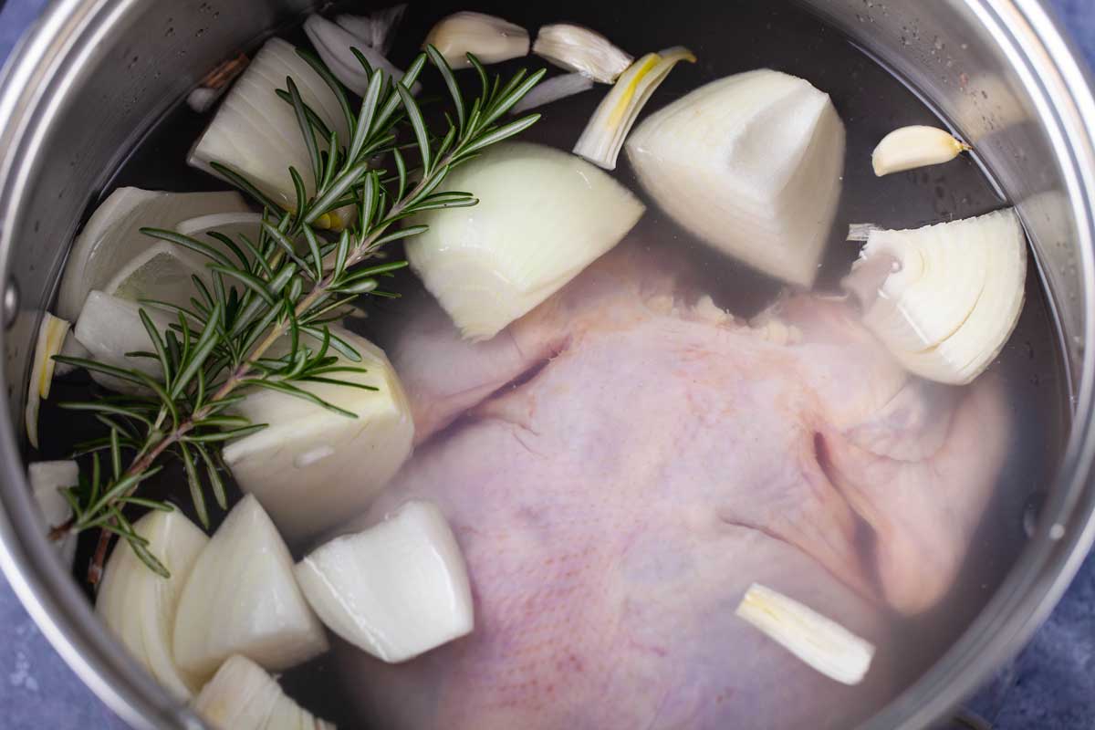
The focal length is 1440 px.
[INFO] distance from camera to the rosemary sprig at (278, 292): 34.3 cm
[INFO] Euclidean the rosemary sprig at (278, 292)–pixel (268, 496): 5.6 cm
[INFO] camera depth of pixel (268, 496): 36.5 cm
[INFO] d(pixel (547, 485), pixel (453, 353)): 4.4 cm
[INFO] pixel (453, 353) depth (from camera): 38.7 cm
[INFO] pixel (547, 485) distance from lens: 38.6 cm
